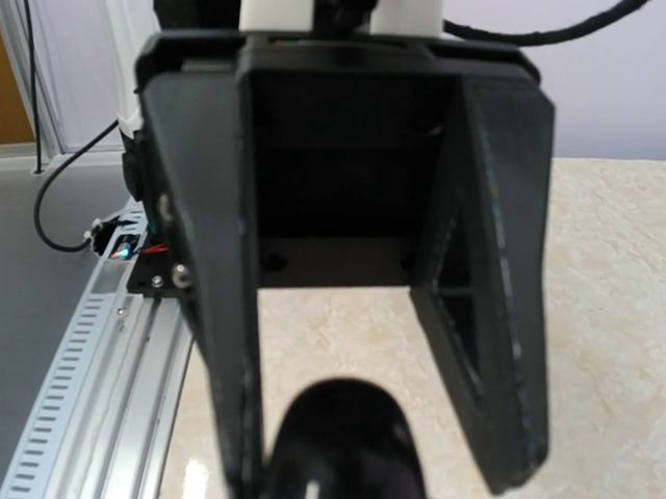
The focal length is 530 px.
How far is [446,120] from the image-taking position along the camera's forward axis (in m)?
0.117

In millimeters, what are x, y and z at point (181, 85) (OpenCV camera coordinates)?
(-29, -32, 99)

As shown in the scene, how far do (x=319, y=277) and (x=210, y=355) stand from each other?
7.1 cm

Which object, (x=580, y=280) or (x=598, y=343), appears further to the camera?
(x=580, y=280)

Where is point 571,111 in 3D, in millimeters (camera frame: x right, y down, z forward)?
(361, -205, 731)

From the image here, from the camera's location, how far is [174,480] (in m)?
0.371

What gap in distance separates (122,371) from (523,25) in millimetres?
635

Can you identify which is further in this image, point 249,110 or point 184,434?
point 184,434

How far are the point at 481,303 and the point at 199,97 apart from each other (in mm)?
67

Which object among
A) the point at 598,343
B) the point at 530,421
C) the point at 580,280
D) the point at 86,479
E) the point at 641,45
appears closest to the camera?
the point at 530,421

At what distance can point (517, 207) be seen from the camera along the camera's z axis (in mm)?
95

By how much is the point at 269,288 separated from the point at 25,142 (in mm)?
814

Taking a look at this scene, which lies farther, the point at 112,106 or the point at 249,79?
the point at 112,106

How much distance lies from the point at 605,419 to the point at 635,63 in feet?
1.776

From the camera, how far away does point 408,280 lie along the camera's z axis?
0.152 metres

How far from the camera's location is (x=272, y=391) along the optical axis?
0.434 m

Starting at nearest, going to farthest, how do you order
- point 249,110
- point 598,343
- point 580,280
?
point 249,110
point 598,343
point 580,280

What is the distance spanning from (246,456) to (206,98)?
0.065 meters

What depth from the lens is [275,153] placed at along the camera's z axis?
120 millimetres

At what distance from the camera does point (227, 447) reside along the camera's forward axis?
0.240ft

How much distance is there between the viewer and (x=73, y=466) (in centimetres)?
37.6

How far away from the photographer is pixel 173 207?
91mm

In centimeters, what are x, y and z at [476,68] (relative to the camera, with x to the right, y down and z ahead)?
(3.4, -4.2, 11.6)
